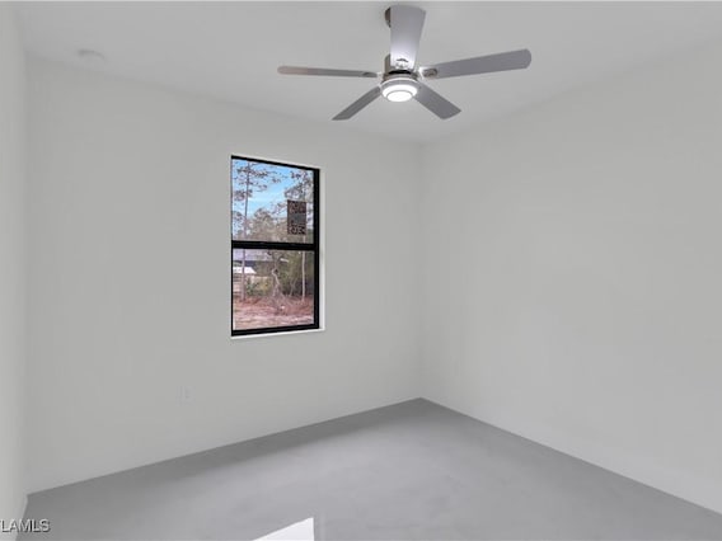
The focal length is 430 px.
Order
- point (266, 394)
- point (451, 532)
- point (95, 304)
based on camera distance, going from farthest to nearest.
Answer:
point (266, 394) > point (95, 304) > point (451, 532)

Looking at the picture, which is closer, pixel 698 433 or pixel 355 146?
pixel 698 433

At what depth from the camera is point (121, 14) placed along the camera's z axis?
85.2 inches

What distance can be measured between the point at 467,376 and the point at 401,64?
278cm

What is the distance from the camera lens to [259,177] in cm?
357

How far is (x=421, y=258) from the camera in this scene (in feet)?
14.4

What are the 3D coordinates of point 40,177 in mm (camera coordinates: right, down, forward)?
(-1904, -555, 2596)

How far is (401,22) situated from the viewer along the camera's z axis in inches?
77.2

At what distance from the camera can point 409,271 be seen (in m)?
4.32

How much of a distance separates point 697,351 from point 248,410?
299cm

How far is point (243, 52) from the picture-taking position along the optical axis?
2534mm

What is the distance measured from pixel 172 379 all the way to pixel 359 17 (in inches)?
101

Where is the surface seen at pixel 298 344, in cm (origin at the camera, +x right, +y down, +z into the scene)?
(-52, 62, 361)

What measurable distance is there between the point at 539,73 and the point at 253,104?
2048 millimetres

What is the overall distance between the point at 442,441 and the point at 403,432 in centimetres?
34

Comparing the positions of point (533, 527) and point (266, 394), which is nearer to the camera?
point (533, 527)

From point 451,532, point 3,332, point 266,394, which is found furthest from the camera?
point 266,394

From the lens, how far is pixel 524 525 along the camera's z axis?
2.21 meters

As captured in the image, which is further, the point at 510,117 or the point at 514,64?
the point at 510,117

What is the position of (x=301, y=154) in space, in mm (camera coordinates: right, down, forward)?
(-493, -975, 3623)

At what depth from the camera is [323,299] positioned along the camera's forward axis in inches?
148

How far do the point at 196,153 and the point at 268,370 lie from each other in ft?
5.69

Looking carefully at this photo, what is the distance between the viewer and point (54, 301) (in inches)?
104
